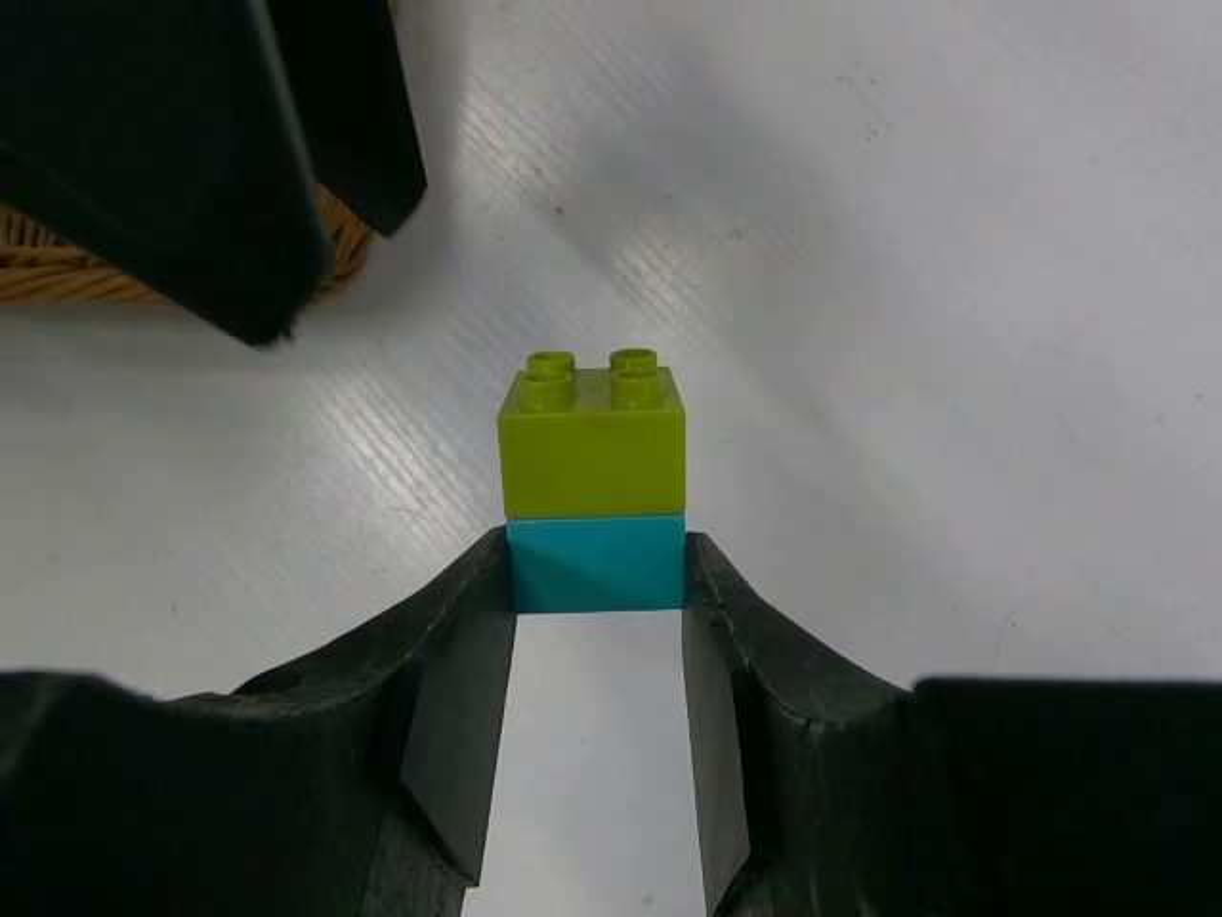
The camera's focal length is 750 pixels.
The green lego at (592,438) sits 5 inches from the camera.
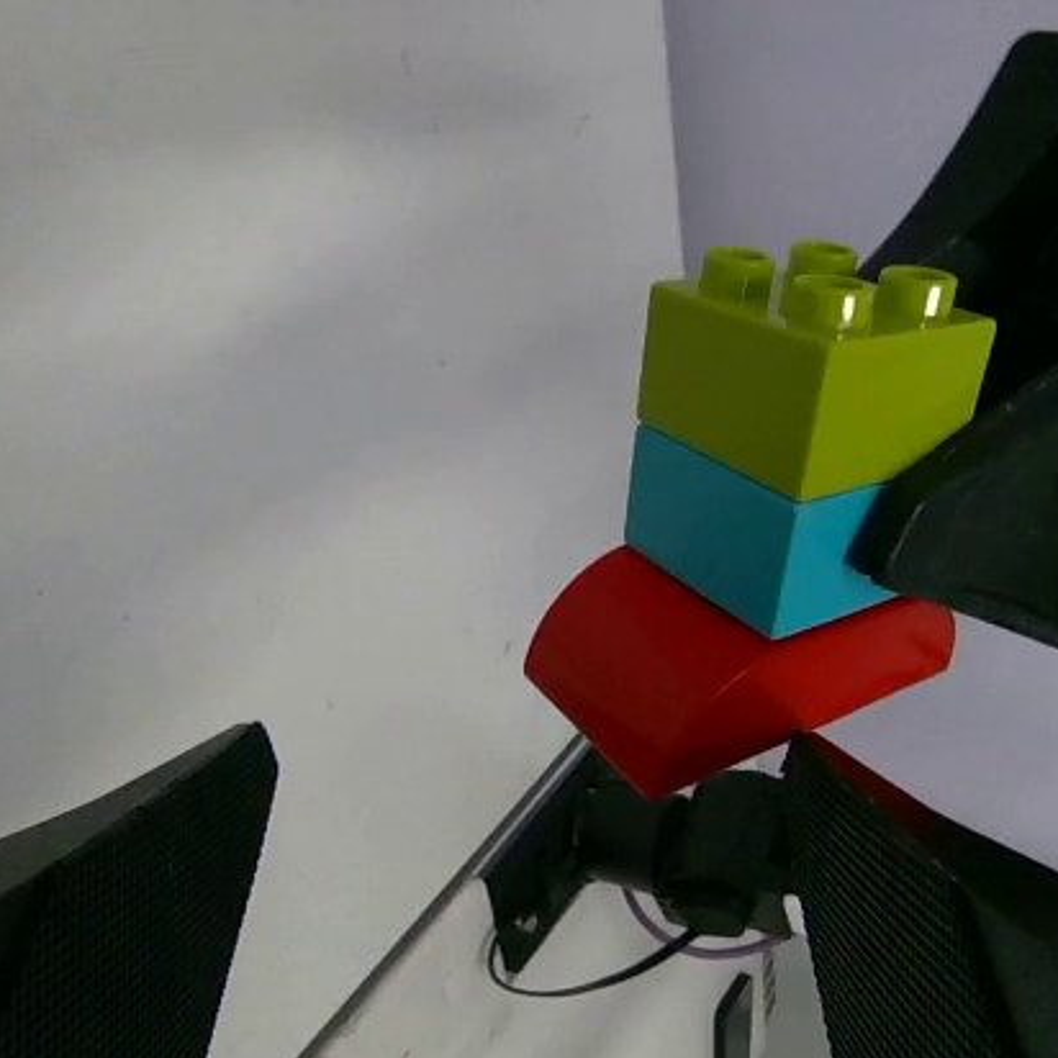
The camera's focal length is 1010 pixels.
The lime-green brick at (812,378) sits 4 inches from the camera.
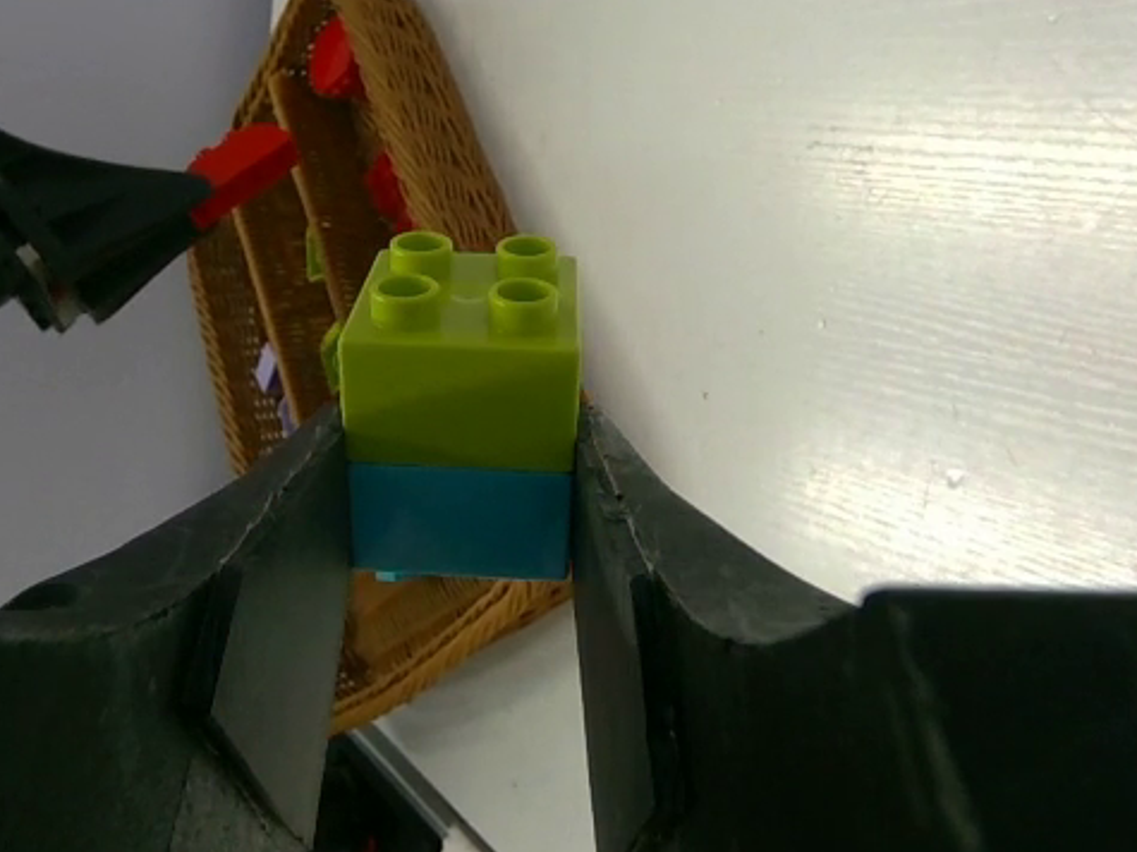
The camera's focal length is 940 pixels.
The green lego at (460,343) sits 5 inches from the camera.
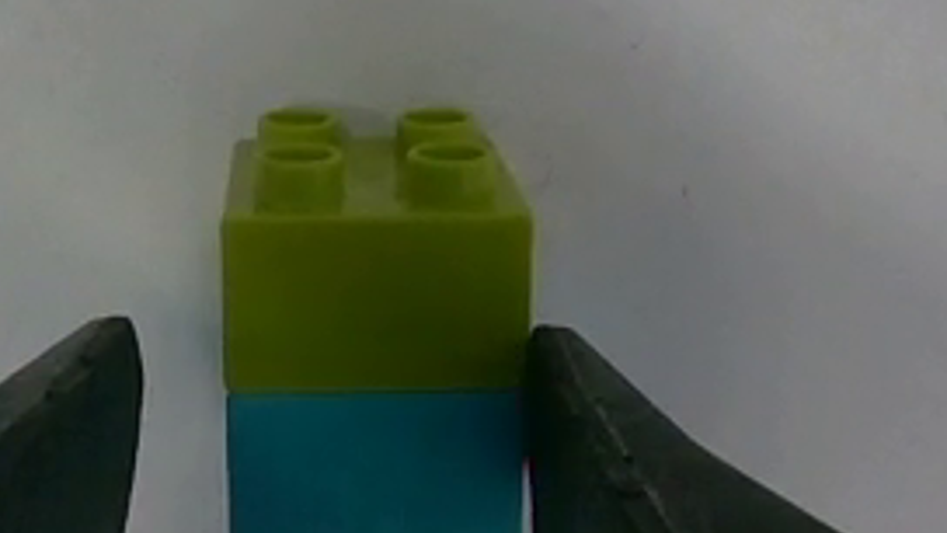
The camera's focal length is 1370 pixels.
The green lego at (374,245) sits 5 inches from the camera.
